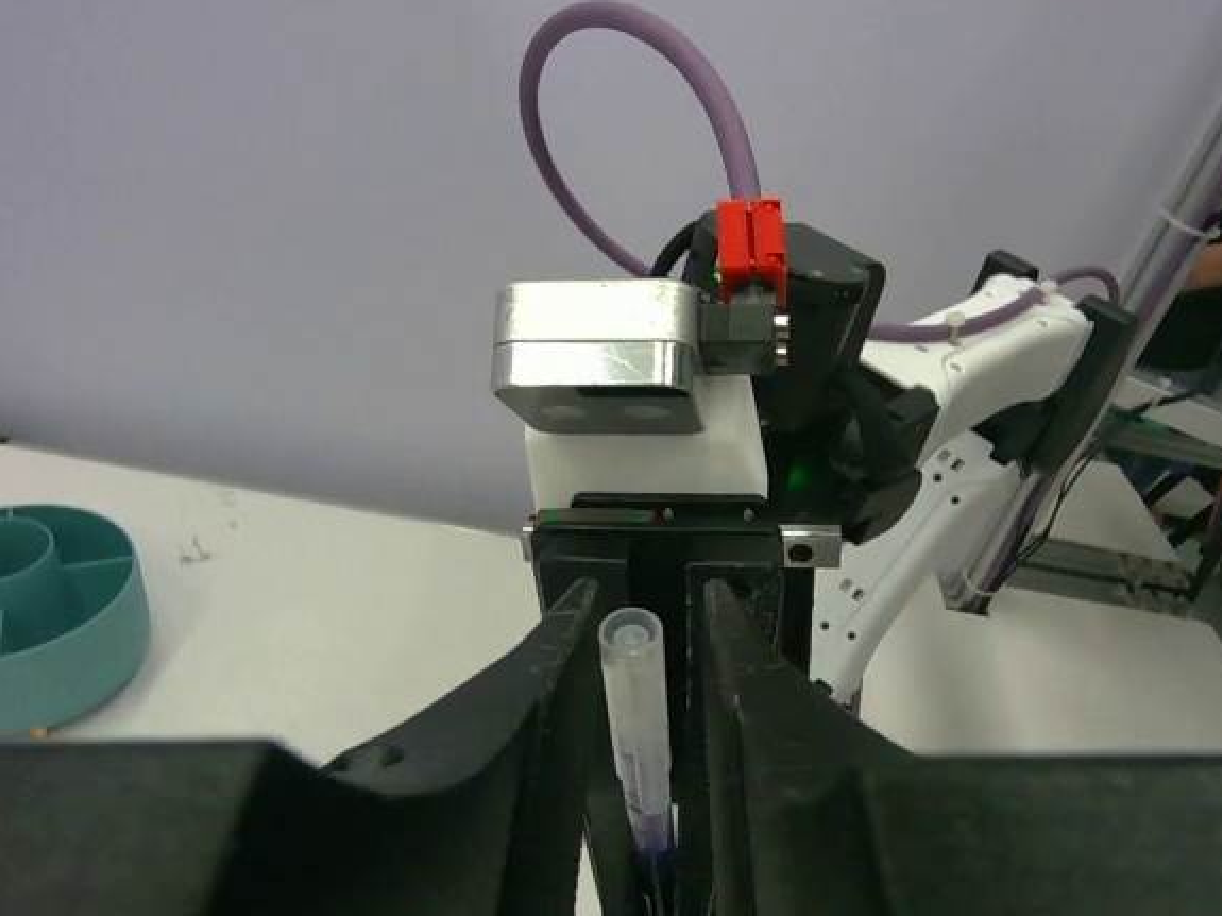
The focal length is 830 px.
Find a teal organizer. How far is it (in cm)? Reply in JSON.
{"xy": [73, 623], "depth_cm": 56.9}
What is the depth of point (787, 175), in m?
0.661
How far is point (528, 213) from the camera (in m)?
0.683
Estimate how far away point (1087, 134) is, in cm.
63.5
